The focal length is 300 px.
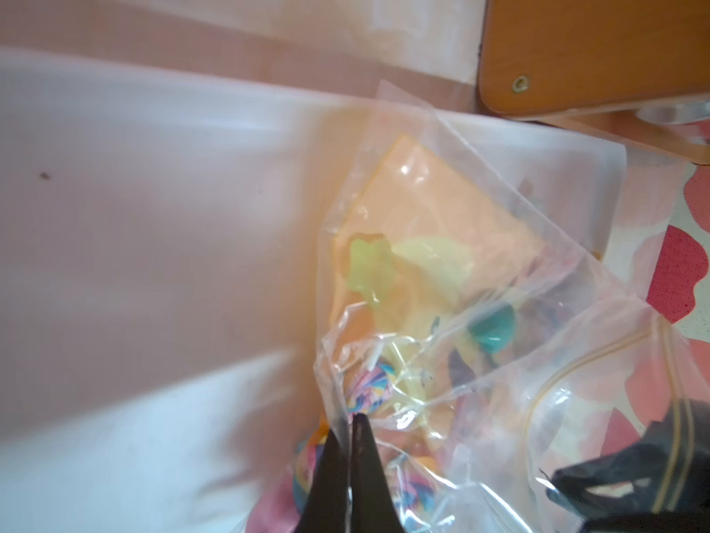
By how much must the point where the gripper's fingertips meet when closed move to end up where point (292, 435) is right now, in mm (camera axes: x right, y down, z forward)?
(-22, 15, 25)

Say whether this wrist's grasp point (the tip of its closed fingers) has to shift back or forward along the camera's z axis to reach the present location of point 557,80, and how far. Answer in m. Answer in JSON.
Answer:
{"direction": "forward", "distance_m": 0.020}

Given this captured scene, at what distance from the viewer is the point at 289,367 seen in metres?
0.111

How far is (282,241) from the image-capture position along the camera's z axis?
9.5cm

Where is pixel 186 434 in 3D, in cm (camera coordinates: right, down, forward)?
(-5.4, 5.0, 9.4)

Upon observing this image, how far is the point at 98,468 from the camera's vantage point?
0.081 meters

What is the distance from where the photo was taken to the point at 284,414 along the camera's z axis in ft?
0.380

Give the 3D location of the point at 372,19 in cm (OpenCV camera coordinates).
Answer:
(0.6, -7.8, 9.9)

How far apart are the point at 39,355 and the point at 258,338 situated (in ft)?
0.173

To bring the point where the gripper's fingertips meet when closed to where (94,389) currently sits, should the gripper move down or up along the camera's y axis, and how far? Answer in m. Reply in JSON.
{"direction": "up", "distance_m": 0.019}

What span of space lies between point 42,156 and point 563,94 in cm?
15.9

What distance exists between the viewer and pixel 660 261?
535 mm

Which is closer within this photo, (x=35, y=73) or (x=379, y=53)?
(x=35, y=73)

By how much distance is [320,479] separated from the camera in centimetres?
6.9

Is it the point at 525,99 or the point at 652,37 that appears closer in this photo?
the point at 652,37

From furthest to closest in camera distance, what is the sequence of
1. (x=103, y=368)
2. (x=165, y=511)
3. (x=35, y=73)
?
1. (x=165, y=511)
2. (x=103, y=368)
3. (x=35, y=73)

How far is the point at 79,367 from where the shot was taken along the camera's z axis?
0.236 feet

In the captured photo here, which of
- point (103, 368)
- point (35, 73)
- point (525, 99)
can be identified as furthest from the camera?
point (525, 99)

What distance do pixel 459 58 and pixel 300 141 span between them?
8.8 cm

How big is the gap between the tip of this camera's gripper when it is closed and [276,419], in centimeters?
3.3

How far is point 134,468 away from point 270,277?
0.066 meters

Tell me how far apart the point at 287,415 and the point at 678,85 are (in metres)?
0.164

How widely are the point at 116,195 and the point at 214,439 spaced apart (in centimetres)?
7.8

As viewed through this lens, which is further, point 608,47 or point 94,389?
point 608,47

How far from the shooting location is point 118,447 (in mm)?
83

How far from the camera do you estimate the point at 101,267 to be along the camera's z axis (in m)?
0.069

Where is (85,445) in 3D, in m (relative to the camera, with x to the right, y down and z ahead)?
(-0.073, 0.045, 0.078)
